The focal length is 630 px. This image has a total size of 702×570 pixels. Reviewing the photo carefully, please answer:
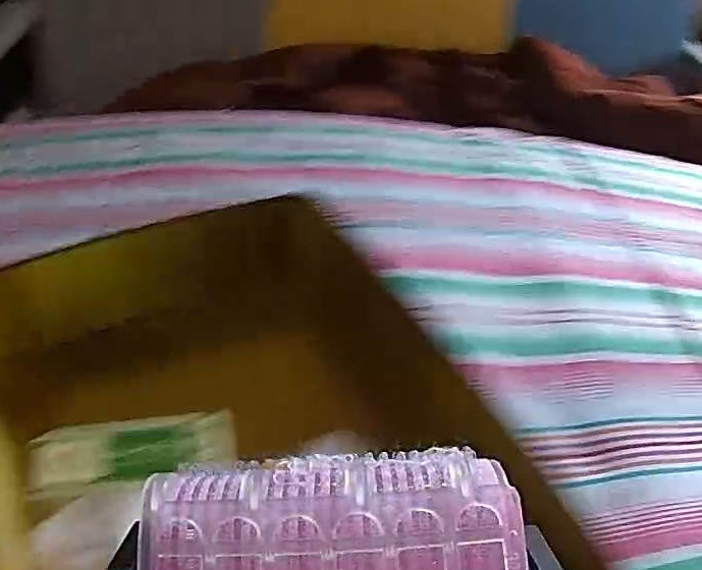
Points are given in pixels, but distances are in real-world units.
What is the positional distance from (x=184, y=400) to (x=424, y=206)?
0.695ft

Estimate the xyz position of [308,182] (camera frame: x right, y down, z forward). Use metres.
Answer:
(-0.028, -0.069, 0.417)

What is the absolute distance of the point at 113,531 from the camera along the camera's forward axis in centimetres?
18.0

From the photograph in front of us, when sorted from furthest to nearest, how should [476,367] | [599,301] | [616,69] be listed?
[616,69] > [599,301] > [476,367]

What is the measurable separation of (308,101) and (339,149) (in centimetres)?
23.5

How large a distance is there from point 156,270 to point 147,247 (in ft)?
0.05

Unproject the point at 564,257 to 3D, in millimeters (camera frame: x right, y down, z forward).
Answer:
(136, -20, 385)

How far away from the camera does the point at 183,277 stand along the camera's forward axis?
0.31 m

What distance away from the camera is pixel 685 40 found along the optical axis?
0.97 metres

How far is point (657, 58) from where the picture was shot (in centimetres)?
98.5

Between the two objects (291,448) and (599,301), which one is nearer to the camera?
(291,448)

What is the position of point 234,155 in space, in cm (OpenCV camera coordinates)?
(-8.2, -9.4, 43.7)

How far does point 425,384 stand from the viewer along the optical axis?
24.8cm

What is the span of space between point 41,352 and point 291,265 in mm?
136

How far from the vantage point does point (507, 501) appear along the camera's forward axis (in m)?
0.10

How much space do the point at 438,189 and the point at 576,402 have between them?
7.43 inches

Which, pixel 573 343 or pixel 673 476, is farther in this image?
pixel 573 343

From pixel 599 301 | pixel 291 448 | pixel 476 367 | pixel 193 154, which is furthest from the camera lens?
pixel 193 154

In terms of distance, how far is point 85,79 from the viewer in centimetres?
91.6

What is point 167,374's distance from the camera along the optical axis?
28.2 cm

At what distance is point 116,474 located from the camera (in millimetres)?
203

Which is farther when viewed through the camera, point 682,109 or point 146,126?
point 682,109

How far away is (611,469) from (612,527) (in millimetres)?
32
